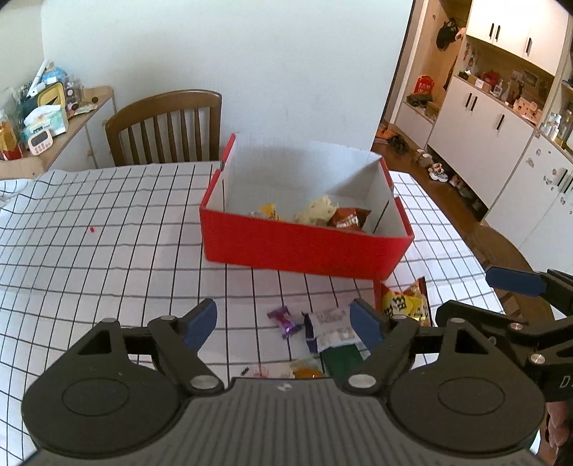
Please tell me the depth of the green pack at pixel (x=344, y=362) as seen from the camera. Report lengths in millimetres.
It's about 293 mm away.

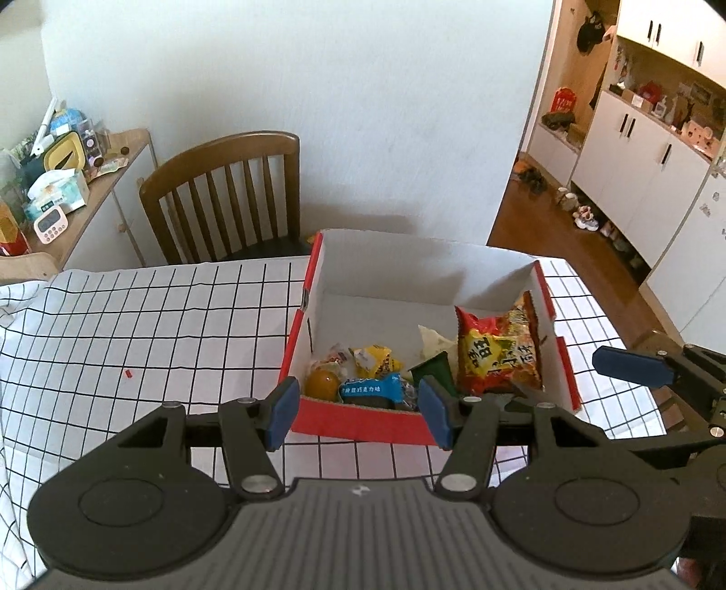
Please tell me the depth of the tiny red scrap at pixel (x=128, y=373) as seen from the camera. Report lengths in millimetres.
It's about 357 mm away.

